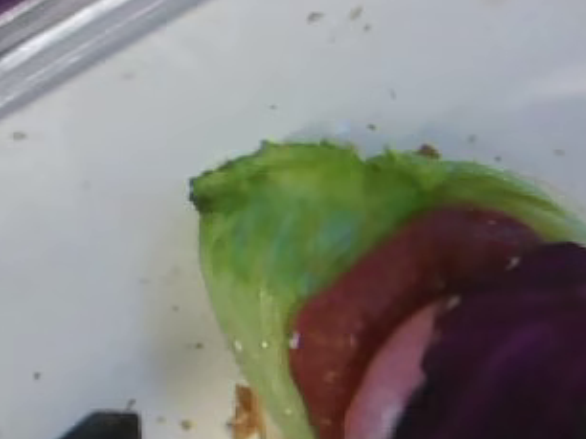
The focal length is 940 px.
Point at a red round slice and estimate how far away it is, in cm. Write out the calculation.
Position in the image: (450, 246)
Endpoints: (306, 404), (479, 209)
Span in the image = √((479 - 306)² + (404 - 209)²) = 261 px
Physical span ≈ 5.2 cm
Distance = focal length · physical span / span in the image = 940 · 5.2 / 261 = 18.7 cm
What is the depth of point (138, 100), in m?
0.200
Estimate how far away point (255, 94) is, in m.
0.201
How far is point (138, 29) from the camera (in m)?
0.196
